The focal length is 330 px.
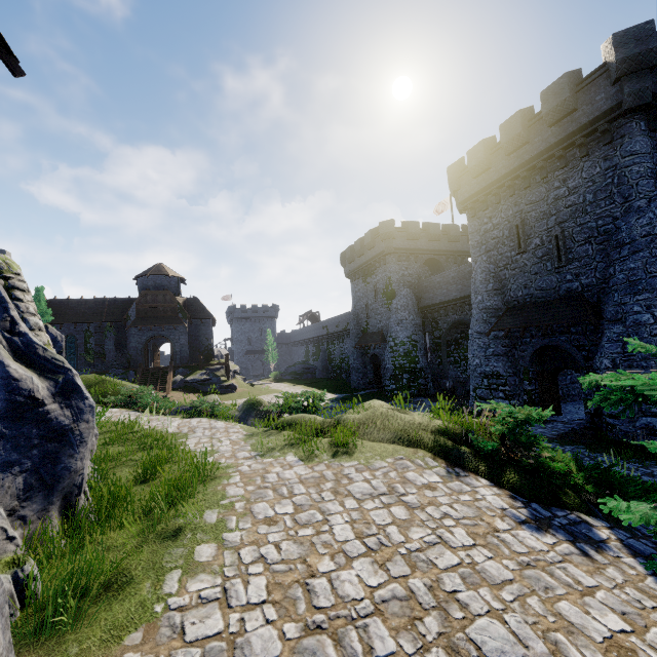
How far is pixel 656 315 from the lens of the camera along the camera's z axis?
43.1ft

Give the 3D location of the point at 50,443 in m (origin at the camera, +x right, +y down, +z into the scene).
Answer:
(-3.34, 1.39, 3.95)

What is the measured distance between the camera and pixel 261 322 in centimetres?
7838

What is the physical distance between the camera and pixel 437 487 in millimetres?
5754

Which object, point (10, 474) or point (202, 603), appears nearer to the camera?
point (202, 603)

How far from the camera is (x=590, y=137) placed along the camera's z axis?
15.6m

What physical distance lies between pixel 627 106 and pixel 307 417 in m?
18.3

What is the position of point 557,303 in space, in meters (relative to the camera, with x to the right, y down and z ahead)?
(11.96, -1.31, 17.12)

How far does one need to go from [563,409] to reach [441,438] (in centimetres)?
1808

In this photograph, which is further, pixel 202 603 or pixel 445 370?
pixel 445 370

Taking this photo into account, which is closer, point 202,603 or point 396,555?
point 202,603

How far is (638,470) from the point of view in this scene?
10867mm

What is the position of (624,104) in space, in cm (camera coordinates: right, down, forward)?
(1252, -948, 1389)

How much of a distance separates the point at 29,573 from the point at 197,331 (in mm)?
42585

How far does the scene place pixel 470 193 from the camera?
72.2 feet

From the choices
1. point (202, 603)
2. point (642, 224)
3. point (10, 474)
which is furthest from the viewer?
point (642, 224)

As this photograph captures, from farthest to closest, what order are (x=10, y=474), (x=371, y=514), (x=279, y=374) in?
(x=279, y=374)
(x=371, y=514)
(x=10, y=474)

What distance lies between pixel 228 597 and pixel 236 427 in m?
7.47

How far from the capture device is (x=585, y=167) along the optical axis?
1590 centimetres

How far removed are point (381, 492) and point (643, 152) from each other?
18.3 meters

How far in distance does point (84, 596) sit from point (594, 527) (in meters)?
6.90

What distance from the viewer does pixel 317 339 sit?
63688 millimetres

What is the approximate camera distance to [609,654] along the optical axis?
3029 mm
